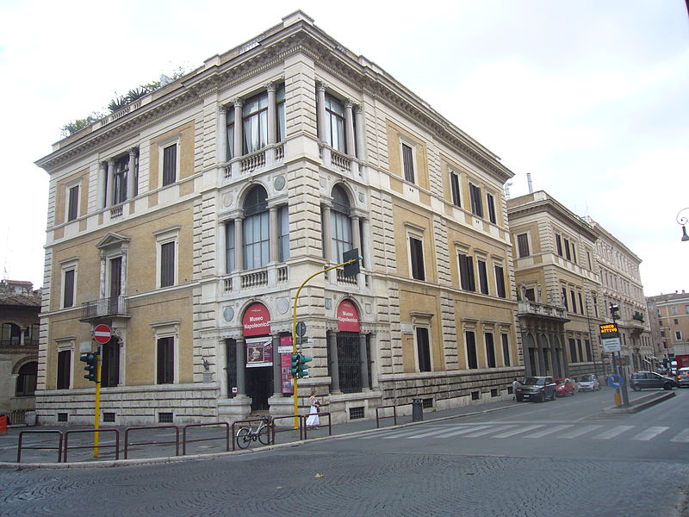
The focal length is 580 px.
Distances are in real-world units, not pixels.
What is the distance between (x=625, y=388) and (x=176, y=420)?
62.1 feet

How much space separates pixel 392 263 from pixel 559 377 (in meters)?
26.0

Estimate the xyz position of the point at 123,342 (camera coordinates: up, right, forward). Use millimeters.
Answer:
(-4246, -11171, 29234)

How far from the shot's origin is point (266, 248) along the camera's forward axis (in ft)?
81.0

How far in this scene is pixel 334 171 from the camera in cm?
2509

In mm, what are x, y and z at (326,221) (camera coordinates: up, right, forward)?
(1581, -745, 24391)

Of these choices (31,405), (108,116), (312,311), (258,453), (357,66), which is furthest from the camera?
(31,405)

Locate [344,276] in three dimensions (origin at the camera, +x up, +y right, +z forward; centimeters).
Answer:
(-75, -2, 2441)

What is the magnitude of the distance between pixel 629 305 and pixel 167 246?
6452cm

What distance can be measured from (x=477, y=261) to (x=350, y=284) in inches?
572

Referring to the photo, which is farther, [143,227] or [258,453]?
[143,227]

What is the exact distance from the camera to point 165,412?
26562 mm

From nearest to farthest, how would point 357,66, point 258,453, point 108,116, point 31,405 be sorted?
1. point 258,453
2. point 357,66
3. point 108,116
4. point 31,405

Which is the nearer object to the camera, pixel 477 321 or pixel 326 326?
pixel 326 326

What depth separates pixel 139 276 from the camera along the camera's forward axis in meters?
29.5

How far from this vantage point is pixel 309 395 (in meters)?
21.7

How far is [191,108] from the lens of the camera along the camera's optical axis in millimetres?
28625

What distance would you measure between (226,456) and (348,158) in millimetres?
15353

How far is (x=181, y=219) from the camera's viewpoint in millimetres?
28078

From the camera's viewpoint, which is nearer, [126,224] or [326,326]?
[326,326]

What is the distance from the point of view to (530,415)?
22.8 meters

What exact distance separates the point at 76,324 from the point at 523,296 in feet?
106

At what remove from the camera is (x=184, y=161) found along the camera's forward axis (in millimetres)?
28594
